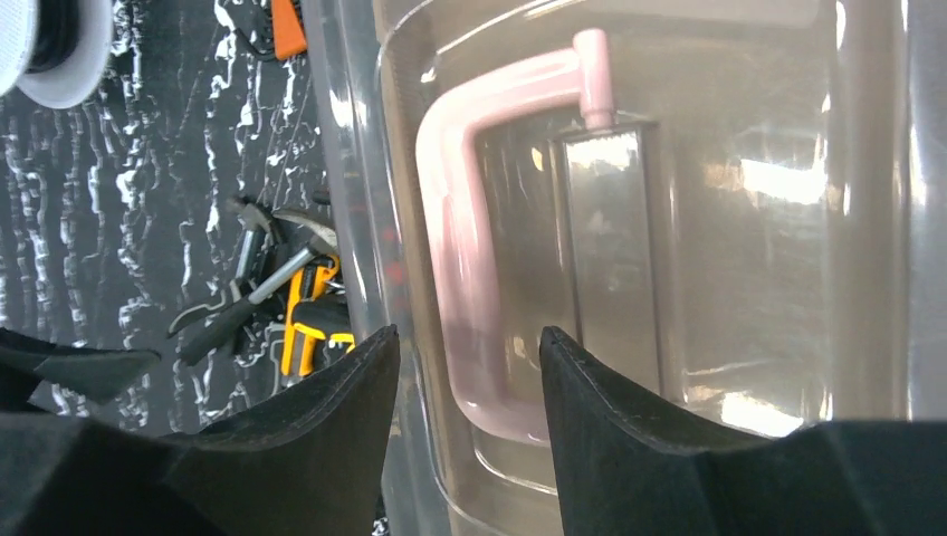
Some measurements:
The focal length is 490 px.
- How far is it from the fingertips to the pink carry handle @ (459, 258)? Roughly is fine.
- 28 millimeters away.
